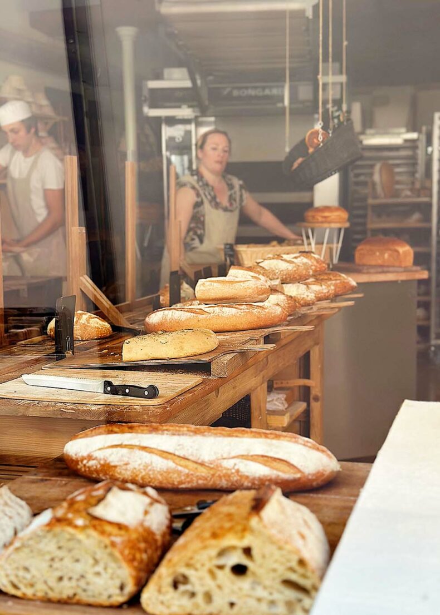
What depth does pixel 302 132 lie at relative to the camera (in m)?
6.55

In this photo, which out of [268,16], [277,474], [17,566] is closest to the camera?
[17,566]

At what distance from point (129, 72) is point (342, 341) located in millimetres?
2930

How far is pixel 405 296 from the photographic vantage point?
4.03 m

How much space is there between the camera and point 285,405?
2.99 metres

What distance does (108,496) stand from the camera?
75 centimetres

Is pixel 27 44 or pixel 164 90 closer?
pixel 27 44

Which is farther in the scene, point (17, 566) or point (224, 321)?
point (224, 321)

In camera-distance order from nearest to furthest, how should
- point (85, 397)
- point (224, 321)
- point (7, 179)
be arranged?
point (85, 397)
point (224, 321)
point (7, 179)

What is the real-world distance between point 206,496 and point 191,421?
69cm

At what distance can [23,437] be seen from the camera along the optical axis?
151cm

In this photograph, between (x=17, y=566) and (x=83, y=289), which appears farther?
(x=83, y=289)

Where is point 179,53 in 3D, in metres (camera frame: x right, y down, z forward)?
(-0.35, -2.17, 6.27)

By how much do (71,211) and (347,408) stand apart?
204 centimetres

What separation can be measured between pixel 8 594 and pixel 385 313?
11.4ft

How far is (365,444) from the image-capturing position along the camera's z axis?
3855mm

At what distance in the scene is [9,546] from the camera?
0.71m

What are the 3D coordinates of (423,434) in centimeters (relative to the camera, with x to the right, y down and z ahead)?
(28, 17, 100)

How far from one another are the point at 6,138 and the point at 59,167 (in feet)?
1.27

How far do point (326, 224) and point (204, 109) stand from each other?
8.68 ft

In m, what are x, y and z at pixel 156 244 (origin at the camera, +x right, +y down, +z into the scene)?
(-0.51, -0.51, 5.97)

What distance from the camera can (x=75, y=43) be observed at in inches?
154

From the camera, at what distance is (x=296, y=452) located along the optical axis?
0.94m
